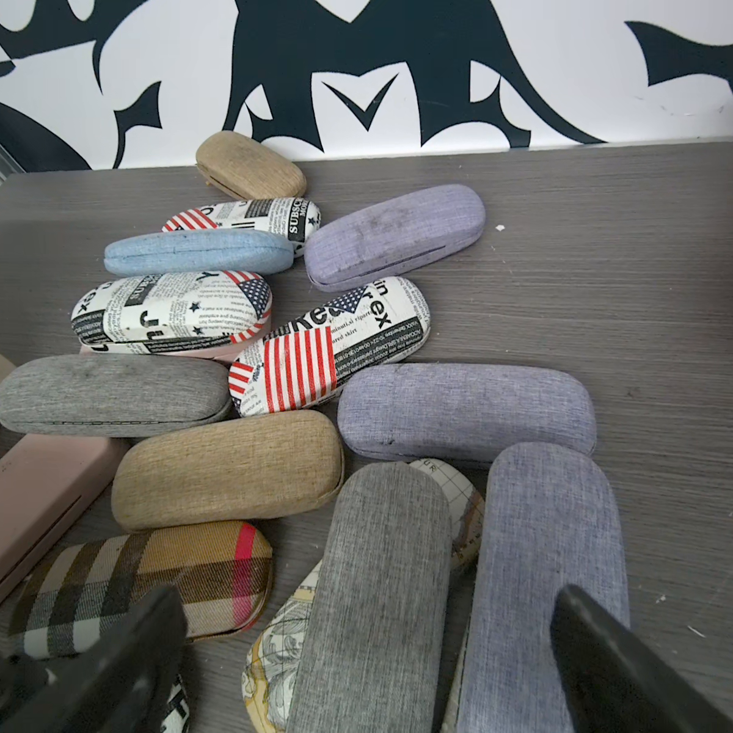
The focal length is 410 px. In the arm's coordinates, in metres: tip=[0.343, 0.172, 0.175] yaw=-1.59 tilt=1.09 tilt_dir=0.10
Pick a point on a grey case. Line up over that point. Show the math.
Grey case: at (379, 572)
Spot straight below the gripper: (425, 636)
Offset right in the picture ≈ -0.017 m
Offset up in the picture ≈ 0.022 m
Picture right, in the arm's axes = (cos(yaw), sin(yaw)) = (cos(-1.59), sin(-1.59)) = (-0.019, -1.000)
Picture up, in the arm's axes = (-sin(yaw), cos(yaw)) = (1.000, -0.019)
Move = offset right × picture right + offset up × picture up = -0.017 × (-0.019, -1.000) + 0.022 × (1.000, -0.019) = (0.022, 0.017) m
Target = tip + move = (0.343, 0.172) + (0.022, 0.017) = (0.365, 0.189) m
Distance to move = √(0.022² + 0.017²) = 0.028 m
Lined up before the move (within 0.02 m)? 0.028 ≥ 0.02, so no
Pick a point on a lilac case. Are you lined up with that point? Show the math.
Lilac case: at (544, 572)
Spot straight below the gripper: (425, 636)
Offset right in the picture ≈ 0.052 m
Offset up in the picture ≈ 0.021 m
Picture right, in the arm's axes = (cos(yaw), sin(yaw)) = (cos(-1.59), sin(-1.59)) = (-0.019, -1.000)
Picture up, in the arm's axes = (-sin(yaw), cos(yaw)) = (1.000, -0.019)
Move = offset right × picture right + offset up × picture up = 0.052 × (-0.019, -1.000) + 0.021 × (1.000, -0.019) = (0.020, -0.052) m
Target = tip + move = (0.343, 0.172) + (0.020, -0.052) = (0.363, 0.120) m
Distance to move = √(0.020² + (-0.052)²) = 0.056 m
Lined up (within 0.02 m)? 0.056 ≥ 0.02, so no
